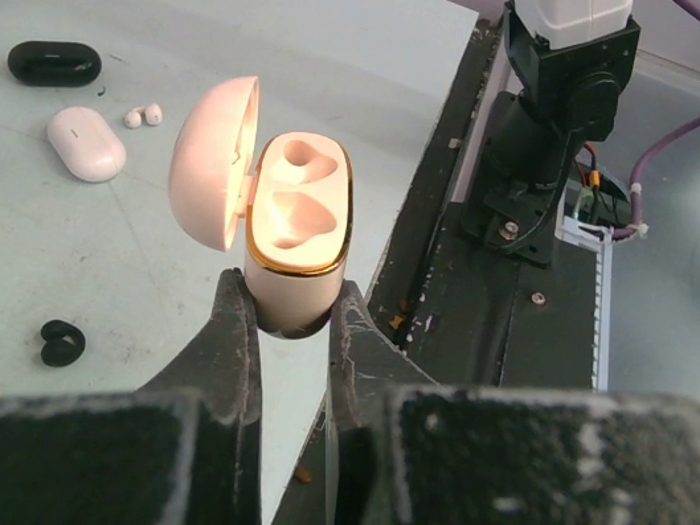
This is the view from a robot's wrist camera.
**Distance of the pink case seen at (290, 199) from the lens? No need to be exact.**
13 centimeters

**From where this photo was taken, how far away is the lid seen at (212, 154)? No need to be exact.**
11 centimeters

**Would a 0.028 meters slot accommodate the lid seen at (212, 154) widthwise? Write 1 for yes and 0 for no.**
1

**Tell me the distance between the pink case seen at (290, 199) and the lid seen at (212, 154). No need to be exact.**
2 centimeters

